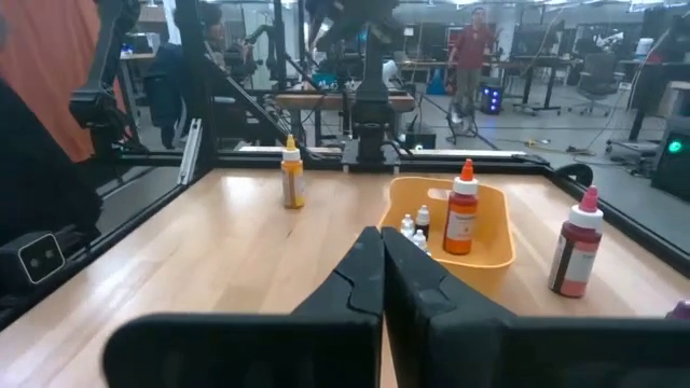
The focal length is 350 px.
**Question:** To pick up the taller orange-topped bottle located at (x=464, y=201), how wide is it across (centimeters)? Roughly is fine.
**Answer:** approximately 3 cm

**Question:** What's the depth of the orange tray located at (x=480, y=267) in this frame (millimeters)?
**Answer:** approximately 283 mm

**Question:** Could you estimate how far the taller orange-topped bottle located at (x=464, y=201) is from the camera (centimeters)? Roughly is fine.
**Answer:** approximately 41 cm

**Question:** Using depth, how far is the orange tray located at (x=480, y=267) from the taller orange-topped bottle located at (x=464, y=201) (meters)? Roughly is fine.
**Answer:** approximately 0.14 m

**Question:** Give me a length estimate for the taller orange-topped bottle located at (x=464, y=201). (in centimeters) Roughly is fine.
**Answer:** approximately 12 cm

